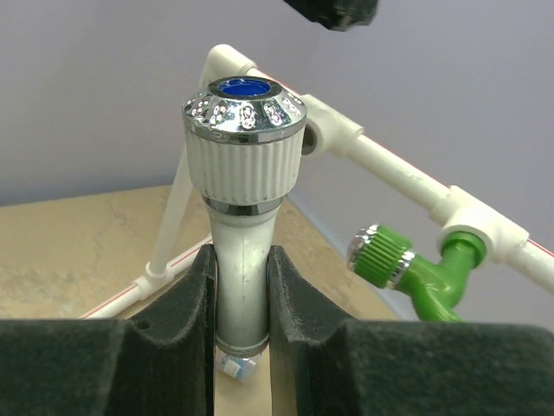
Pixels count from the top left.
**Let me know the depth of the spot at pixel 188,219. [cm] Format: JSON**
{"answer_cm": 74.5}

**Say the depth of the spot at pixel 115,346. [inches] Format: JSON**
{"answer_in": 1.5}

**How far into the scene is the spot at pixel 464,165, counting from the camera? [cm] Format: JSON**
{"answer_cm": 65.1}

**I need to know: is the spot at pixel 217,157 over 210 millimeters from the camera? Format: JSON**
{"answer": false}

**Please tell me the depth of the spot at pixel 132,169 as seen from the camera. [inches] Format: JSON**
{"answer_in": 29.8}

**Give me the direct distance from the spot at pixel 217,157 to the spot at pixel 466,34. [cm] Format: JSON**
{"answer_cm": 65.3}

